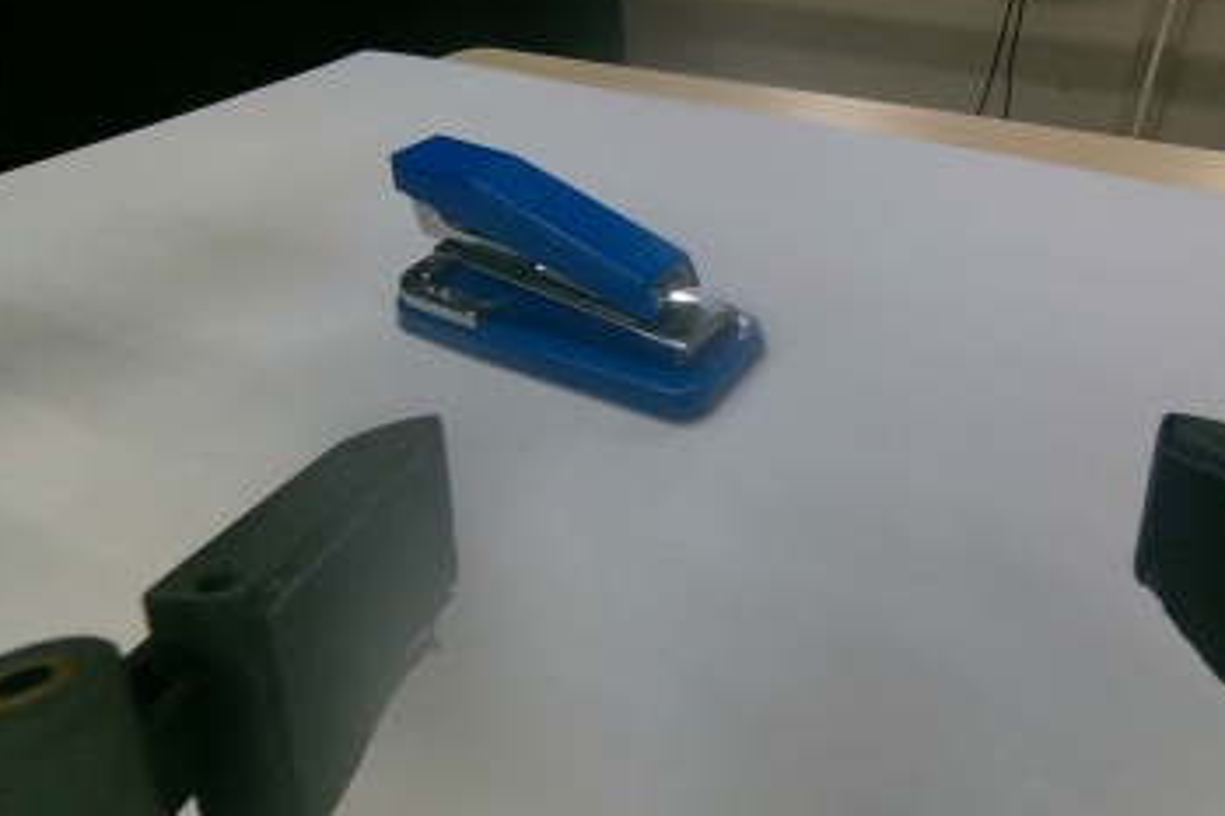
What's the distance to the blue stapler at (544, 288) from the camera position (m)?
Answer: roughly 0.245 m
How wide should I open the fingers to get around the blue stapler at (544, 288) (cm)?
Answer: roughly 5.9 cm
